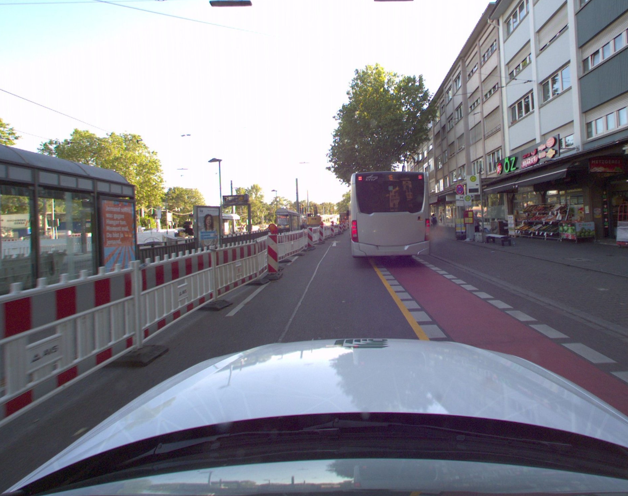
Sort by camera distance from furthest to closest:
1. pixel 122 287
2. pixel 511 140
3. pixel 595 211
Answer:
pixel 511 140 → pixel 595 211 → pixel 122 287

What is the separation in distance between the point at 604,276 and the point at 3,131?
4607cm

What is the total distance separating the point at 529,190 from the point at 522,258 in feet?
31.5

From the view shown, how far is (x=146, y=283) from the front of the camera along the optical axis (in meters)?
4.29

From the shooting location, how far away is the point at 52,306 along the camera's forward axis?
3.08m

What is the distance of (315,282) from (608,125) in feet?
42.8

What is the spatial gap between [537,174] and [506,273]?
300 inches

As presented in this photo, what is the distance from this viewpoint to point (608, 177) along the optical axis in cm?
1169

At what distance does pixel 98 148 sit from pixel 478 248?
57.1 meters

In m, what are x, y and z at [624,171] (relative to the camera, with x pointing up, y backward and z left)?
(2.76, -10.44, -11.61)

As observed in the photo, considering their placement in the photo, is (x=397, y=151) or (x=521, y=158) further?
(x=397, y=151)

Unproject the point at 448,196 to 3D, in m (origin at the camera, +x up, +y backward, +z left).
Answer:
(4.61, -27.92, -12.46)

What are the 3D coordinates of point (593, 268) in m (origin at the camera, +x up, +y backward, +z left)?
(-0.53, -7.32, -7.02)

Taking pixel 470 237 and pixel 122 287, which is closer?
pixel 122 287

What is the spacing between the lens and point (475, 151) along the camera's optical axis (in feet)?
82.1

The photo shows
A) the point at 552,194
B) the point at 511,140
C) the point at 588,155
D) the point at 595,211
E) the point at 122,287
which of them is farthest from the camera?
the point at 511,140

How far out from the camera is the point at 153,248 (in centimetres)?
1002

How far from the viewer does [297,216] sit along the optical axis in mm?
46241

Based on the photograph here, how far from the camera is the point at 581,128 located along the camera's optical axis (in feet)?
39.5

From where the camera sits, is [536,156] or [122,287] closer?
[122,287]

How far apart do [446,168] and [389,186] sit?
92.5 feet

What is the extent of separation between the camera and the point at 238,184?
51.6 meters

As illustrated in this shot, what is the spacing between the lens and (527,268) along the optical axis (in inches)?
332
